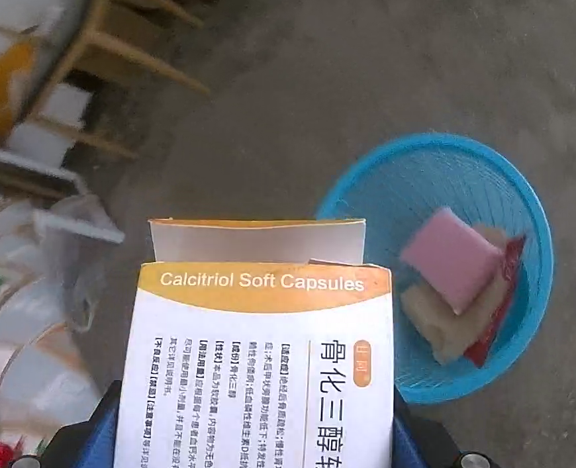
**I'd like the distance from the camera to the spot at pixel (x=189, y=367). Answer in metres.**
About 0.10 meters.

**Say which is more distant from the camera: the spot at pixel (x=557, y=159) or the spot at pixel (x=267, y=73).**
The spot at pixel (x=267, y=73).

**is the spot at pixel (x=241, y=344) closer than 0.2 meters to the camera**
Yes.

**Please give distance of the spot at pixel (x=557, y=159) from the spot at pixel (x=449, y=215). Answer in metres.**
About 0.23 meters.

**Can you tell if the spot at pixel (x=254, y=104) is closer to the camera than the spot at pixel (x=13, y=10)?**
Yes.

